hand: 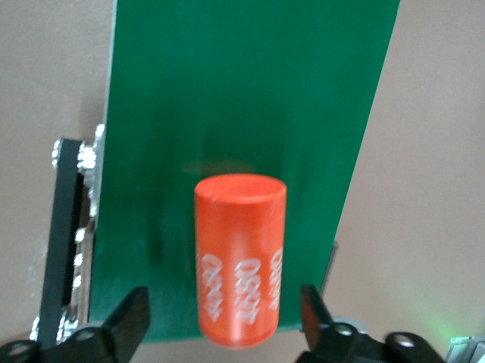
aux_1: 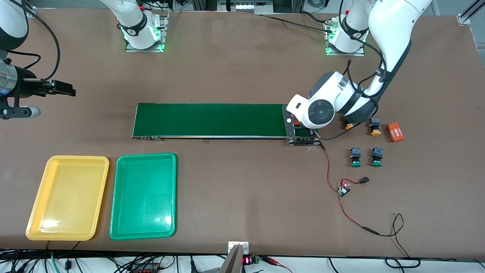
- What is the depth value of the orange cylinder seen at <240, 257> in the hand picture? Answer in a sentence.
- The image puts the orange cylinder seen at <240, 257> in the hand picture at a depth of 13.9 cm.
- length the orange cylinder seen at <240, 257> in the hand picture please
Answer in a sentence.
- The actual length of the orange cylinder seen at <240, 257> in the hand picture is close to 9.1 cm.
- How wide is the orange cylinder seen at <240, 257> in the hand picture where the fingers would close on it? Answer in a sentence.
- The real width of the orange cylinder seen at <240, 257> in the hand picture is roughly 4.5 cm.
